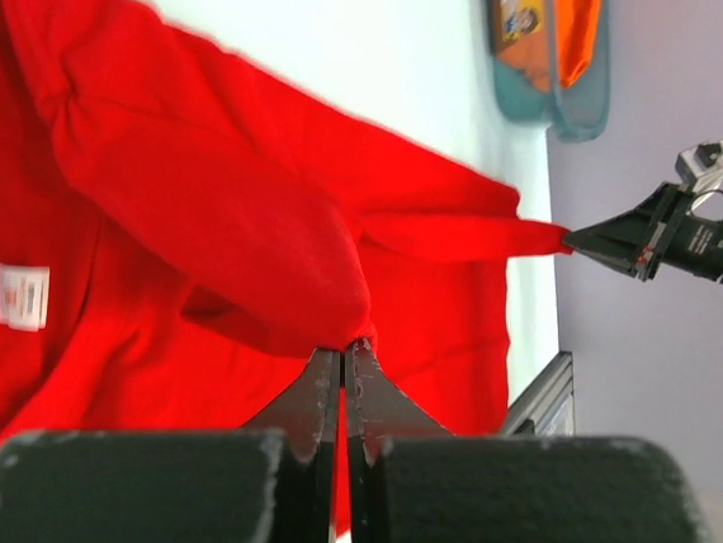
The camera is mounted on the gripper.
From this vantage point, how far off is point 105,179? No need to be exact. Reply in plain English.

20 centimeters or so.

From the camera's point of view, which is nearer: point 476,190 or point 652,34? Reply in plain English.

Point 476,190, I think.

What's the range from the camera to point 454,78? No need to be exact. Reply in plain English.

It's about 54 centimeters away.

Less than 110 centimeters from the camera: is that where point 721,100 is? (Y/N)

Y

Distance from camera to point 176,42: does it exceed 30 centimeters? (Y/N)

N

